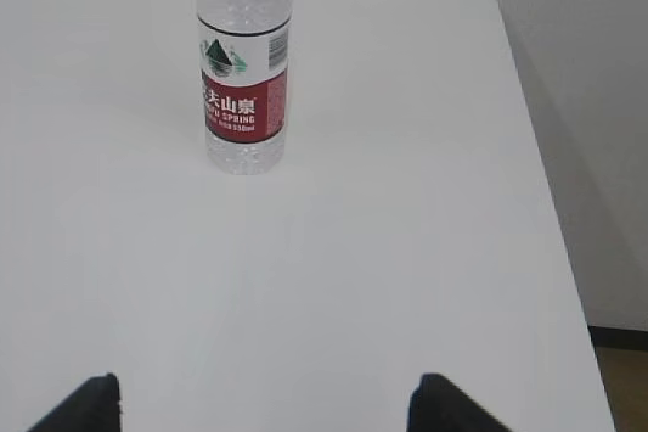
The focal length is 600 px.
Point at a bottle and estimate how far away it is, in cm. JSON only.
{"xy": [244, 33], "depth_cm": 38.2}
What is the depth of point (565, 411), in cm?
36.5
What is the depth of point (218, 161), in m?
0.476
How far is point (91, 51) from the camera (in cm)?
57.3
